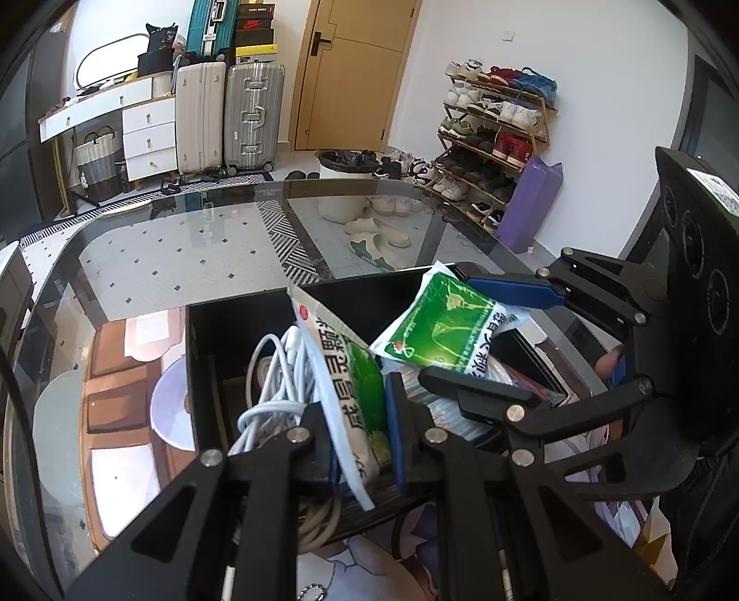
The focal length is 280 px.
Could you tell me how far apart the surface at [262, 362] and the surface at [211, 407] really are? Answer in a sentence. It's about 44 millimetres.
Depth to the surface at [263, 329], please. Tell me briefly. Depth: 153 millimetres.
Depth check: which is nearer the camera, the surface at [262, 362] or the surface at [566, 229]? Answer in a sentence. The surface at [262, 362] is in front.
What's the distance from my viewpoint to the surface at [200, 382]? Tell me briefly. Roughly 109 millimetres.
Depth of the surface at [265, 422] from the viewer? Tell me briefly. Roughly 104 millimetres.
